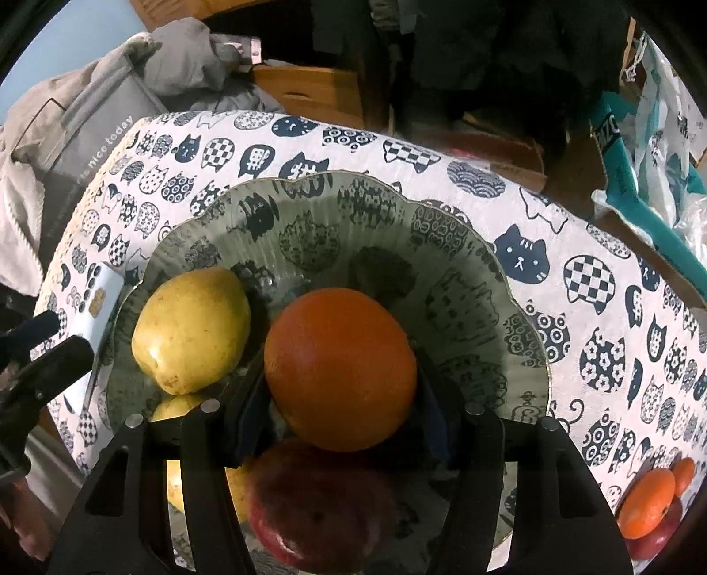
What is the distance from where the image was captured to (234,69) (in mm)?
475

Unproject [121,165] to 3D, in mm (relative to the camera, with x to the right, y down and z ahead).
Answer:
(-289, -158, 243)

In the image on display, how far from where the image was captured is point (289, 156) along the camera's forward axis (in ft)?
0.602

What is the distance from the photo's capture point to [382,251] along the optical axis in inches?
6.35

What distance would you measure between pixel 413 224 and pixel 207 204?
16.4 cm

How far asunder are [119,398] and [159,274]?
0.307 ft

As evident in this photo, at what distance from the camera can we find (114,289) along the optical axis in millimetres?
197

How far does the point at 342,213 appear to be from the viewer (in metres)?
0.168

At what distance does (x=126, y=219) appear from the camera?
0.737 ft

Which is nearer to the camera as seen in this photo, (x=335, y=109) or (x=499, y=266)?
(x=499, y=266)

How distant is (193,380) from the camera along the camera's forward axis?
0.374 ft

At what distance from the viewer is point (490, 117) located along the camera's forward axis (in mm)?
469

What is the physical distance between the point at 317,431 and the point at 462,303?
103 mm

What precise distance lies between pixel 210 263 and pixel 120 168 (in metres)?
0.239

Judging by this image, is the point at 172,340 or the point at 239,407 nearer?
the point at 239,407

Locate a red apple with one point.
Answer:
(657, 540)

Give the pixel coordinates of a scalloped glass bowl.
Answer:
(482,248)

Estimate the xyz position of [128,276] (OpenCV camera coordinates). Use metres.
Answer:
(-0.209, -0.010, 0.208)

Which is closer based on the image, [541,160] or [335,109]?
[541,160]
